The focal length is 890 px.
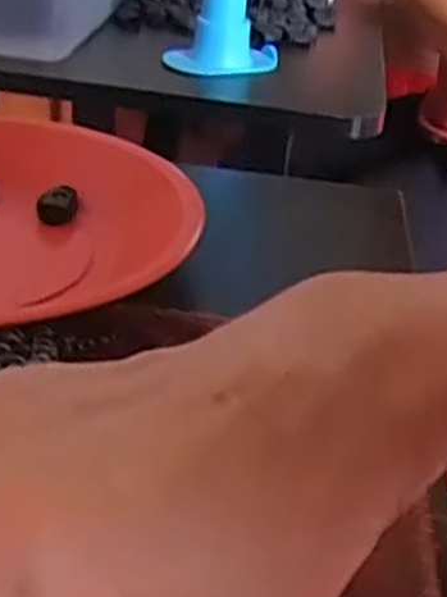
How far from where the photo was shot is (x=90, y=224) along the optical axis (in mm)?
396

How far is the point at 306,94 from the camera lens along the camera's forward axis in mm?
715

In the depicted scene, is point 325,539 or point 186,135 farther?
point 186,135

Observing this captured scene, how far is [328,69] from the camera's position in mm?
740

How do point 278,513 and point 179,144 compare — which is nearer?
point 278,513

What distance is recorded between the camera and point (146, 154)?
41.7cm

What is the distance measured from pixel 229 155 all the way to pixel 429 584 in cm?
41.9

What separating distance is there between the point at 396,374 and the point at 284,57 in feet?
1.85

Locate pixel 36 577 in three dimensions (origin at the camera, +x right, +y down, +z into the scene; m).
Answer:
(-0.027, 0.041, 0.136)

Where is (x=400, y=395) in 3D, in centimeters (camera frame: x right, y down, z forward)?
(3.5, 1.9, 17.5)

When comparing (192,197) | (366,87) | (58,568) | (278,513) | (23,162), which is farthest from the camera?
(366,87)

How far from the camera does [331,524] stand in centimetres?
16.6

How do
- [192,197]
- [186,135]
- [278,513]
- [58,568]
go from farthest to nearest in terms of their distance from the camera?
[186,135] → [192,197] → [278,513] → [58,568]

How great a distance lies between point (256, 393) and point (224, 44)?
1.673 ft

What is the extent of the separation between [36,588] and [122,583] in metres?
0.01

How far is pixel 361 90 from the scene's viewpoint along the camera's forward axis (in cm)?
76.8

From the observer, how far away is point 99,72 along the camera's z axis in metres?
0.67

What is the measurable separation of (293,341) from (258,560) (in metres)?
0.04

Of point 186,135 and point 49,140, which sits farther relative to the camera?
point 186,135

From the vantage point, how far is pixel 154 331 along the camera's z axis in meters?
0.33

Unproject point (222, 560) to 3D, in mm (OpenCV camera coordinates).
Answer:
(0, 43, 152)

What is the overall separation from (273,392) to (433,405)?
0.04 metres

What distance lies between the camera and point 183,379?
17.1 cm
